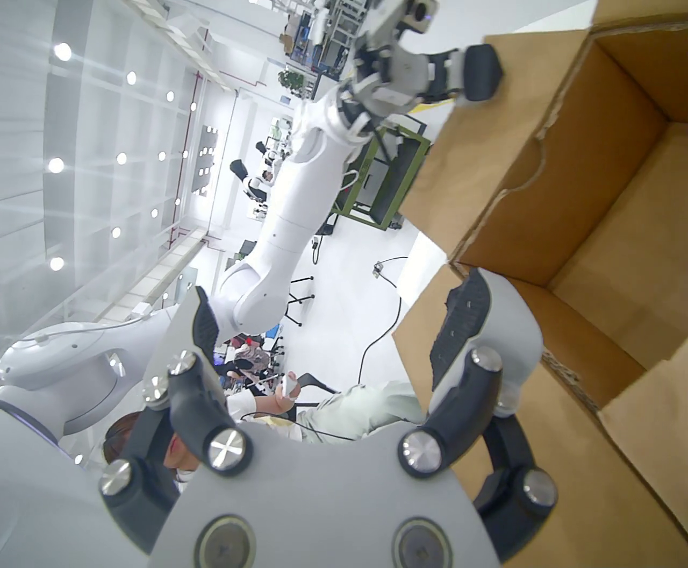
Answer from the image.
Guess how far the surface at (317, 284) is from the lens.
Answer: 3.41m
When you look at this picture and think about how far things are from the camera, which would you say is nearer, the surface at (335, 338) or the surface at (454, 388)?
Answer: the surface at (454, 388)
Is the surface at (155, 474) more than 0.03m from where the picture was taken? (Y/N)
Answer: Y
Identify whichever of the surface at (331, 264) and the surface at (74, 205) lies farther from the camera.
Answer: the surface at (74, 205)
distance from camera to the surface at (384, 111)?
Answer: 0.28m
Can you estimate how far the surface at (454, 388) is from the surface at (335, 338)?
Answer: 2.45m
